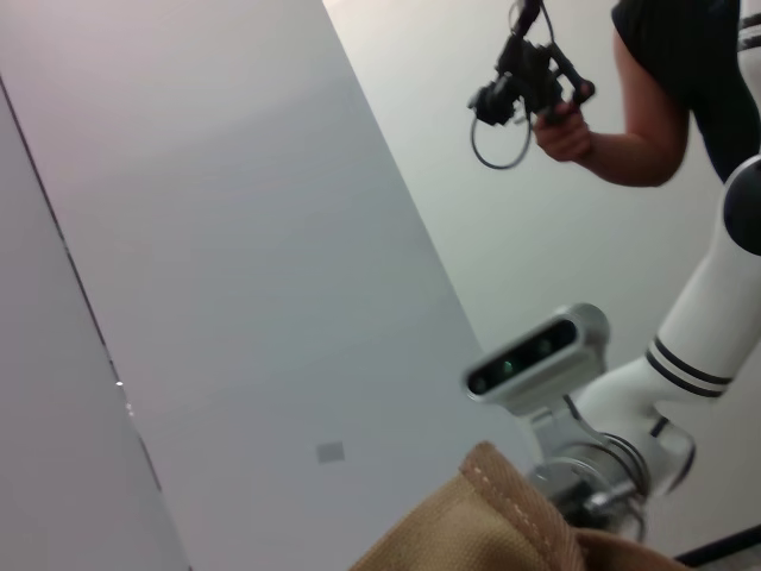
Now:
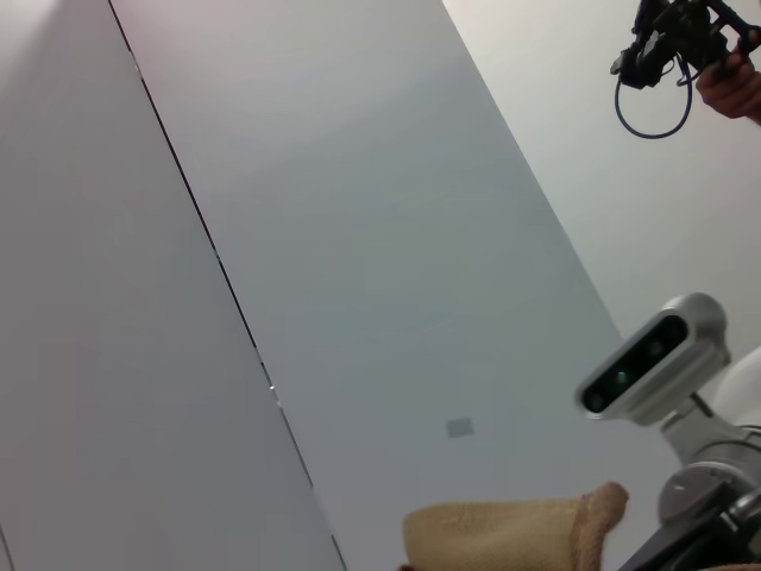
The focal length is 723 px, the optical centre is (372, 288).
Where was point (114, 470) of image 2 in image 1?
out of view
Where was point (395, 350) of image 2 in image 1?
[266, 371]
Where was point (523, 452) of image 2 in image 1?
[392, 478]
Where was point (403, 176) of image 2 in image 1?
[283, 191]
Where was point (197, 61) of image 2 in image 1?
[59, 46]
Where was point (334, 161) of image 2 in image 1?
[210, 169]
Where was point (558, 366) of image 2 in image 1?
[429, 393]
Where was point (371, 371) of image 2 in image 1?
[239, 393]
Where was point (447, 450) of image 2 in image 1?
[315, 476]
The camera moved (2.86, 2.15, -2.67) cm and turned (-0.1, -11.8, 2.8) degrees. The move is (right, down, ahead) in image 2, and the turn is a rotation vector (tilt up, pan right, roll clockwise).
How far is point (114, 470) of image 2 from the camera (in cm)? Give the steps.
In image 1: out of view, so can't triangulate
Depth by eye ~ 60.9 cm
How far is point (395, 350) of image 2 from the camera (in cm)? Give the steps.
In image 1: (266, 371)
Lens distortion: small
With the camera's turn undone = (266, 371) rotated by (0.1, 11.8, -2.8) degrees = (420, 370)
Parallax in x = 420 - 395 = 25 px
Pixels from centre = 420 - 372 = 48 px
Depth = (focal length * move right - pixels from centre * move ahead) / parallax = (723 * 2.86 - 48 * (-2.67)) / 25 = (2067.78 - (-128.16)) / 25 = 2195.94 / 25 = 87.8 cm
